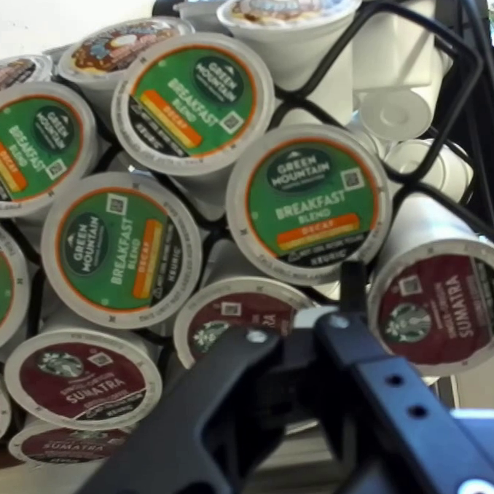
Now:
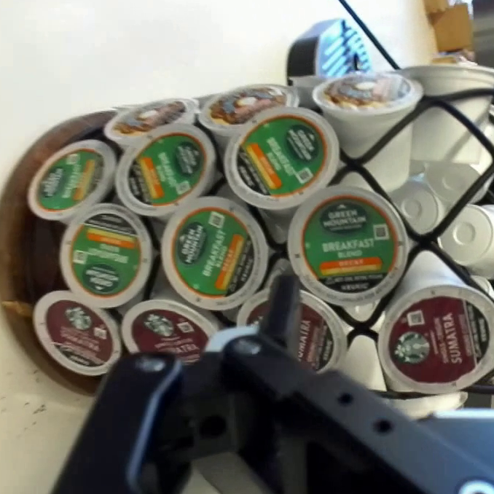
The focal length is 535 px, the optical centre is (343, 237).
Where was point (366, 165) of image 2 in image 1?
[310, 98]
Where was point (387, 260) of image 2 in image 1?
[366, 215]
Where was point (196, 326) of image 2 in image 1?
[115, 354]
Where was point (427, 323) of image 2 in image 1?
[425, 291]
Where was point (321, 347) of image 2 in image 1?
hidden
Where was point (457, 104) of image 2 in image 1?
[407, 6]
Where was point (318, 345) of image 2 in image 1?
hidden
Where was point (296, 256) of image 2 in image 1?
[243, 232]
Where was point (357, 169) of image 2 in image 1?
[300, 104]
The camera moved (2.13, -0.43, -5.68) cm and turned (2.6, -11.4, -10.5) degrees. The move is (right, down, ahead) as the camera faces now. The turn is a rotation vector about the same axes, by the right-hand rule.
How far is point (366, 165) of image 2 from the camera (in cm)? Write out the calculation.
Match in image 1: (310, 98)
Lens distortion: small
Without the rotation = (310, 98) rotated by (-2.6, 11.4, 10.5) degrees = (440, 128)
Disparity in x = 440 - 366 = 74 px
Pixels from centre = 440 - 343 = 97 px
Depth = (focal length × move right - pixels from centre × move ahead) / disparity = (535 × 2.13 - 97 × (-5.68)) / 74 = (1139.55 - (-550.96)) / 74 = 1690.51 / 74 = 22.8 cm
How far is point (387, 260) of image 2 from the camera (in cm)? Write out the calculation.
Match in image 1: (366, 215)
Lens distortion: small
Without the rotation = (366, 215) rotated by (-2.6, 11.4, 10.5) degrees = (476, 254)
Disparity in x = 476 - 387 = 89 px
Pixels from centre = 476 - 343 = 133 px
Depth = (focal length × move right - pixels from centre × move ahead) / disparity = (535 × 2.13 - 133 × (-5.68)) / 89 = (1139.55 - (-755.44)) / 89 = 1894.99 / 89 = 21.3 cm
